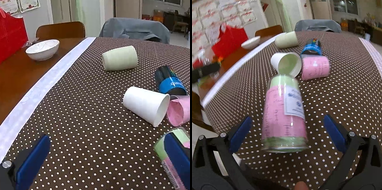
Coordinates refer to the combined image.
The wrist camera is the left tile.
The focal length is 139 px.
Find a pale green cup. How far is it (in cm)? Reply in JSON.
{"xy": [120, 61], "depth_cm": 42.6}
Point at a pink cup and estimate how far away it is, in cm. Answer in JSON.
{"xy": [186, 109], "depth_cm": 24.6}
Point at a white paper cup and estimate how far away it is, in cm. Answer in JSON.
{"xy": [145, 104], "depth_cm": 26.1}
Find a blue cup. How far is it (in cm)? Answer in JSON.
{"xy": [170, 82], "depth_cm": 30.4}
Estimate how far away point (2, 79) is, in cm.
46.9
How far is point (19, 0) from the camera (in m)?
0.79
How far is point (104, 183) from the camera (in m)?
0.19
